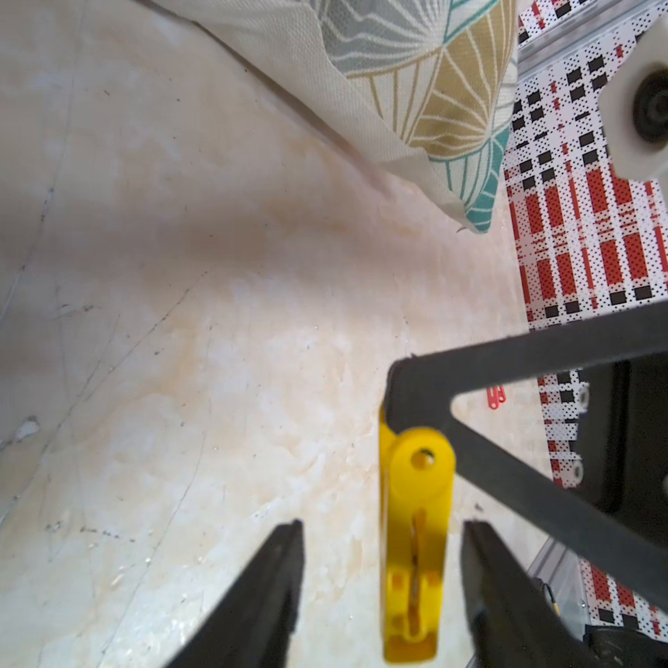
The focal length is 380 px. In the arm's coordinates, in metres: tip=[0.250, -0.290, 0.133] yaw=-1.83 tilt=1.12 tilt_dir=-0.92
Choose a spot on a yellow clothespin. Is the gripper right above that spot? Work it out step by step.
Yellow clothespin: at (417, 460)
Spot straight below the gripper: (164, 510)
Error right in the picture ≈ -0.016 m (measured in the arm's xy plane; from this camera angle, the point appears right of the landing spot)
Error up in the picture ≈ 0.017 m
Picture right, in the arm's axes = (cos(yaw), sin(yaw)) = (cos(-1.83), sin(-1.83)) = (-0.256, -0.967)
Picture up, in the arm's axes = (-sin(yaw), cos(yaw)) = (0.967, -0.256)
Move = error right * picture right + error up * picture up = -0.016 * (-0.256, -0.967) + 0.017 * (0.967, -0.256) = (0.021, 0.011) m
Target = tip + move = (0.250, -0.290) + (0.021, 0.011) = (0.271, -0.279) m
Length of the move = sqrt(0.021^2 + 0.011^2) = 0.024 m
Lined up (within 0.02 m)? 0.024 >= 0.02, so no
